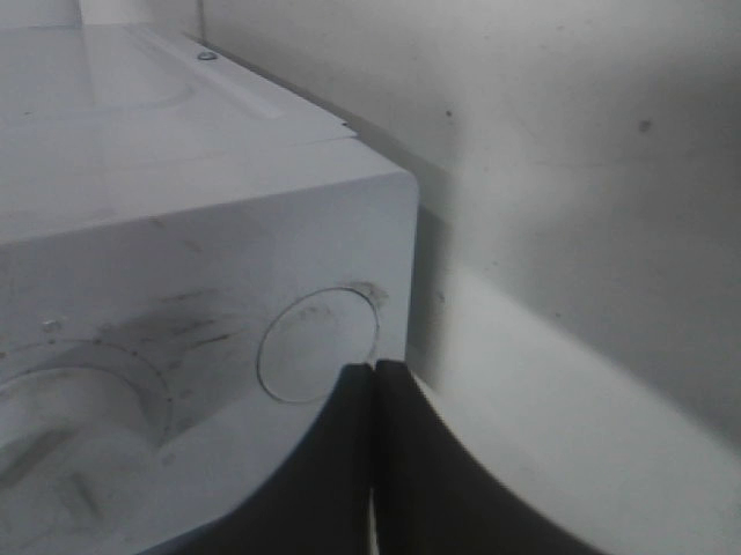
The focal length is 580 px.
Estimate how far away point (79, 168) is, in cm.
13.4
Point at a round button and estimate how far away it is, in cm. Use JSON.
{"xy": [318, 345], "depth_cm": 15.2}
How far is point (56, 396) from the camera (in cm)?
11.1
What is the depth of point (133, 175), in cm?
13.2
